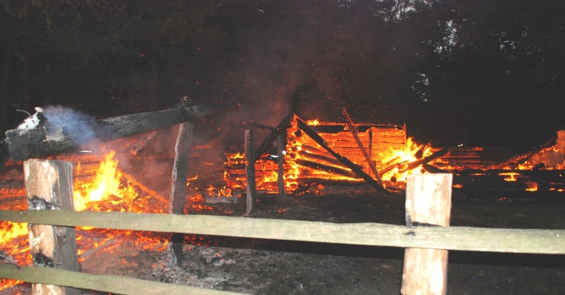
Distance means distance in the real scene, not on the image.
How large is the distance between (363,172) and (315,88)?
6.00 metres

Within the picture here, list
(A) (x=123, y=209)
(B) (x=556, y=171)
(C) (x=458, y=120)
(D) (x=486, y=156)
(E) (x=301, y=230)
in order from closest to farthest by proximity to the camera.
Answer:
(E) (x=301, y=230)
(A) (x=123, y=209)
(B) (x=556, y=171)
(D) (x=486, y=156)
(C) (x=458, y=120)

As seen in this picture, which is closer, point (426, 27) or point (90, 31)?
point (90, 31)

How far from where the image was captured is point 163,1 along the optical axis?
1047 cm

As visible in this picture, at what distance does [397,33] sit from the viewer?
70.1ft

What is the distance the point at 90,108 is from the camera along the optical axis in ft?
29.8

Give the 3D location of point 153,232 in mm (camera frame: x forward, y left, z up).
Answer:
(5965, 2467, -1626)

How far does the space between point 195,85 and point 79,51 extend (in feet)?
16.3

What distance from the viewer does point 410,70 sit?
20.8m

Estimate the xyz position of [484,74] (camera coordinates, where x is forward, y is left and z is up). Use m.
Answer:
(19.11, -12.40, 4.48)

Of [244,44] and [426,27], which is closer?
[244,44]

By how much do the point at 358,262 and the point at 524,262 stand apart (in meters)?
2.59

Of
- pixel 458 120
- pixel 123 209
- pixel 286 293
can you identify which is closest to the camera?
pixel 286 293

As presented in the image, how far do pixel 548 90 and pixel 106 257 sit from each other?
2234 cm

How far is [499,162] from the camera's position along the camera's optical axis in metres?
10.7

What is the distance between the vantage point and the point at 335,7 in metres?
18.0

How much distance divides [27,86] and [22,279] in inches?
328

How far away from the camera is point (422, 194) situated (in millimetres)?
2141

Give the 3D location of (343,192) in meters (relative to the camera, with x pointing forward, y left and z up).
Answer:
(10.24, -2.01, -1.47)

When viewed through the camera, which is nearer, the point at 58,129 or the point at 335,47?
the point at 58,129

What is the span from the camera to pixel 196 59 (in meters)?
13.0

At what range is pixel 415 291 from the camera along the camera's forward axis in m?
2.19

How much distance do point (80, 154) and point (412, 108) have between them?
1724 cm
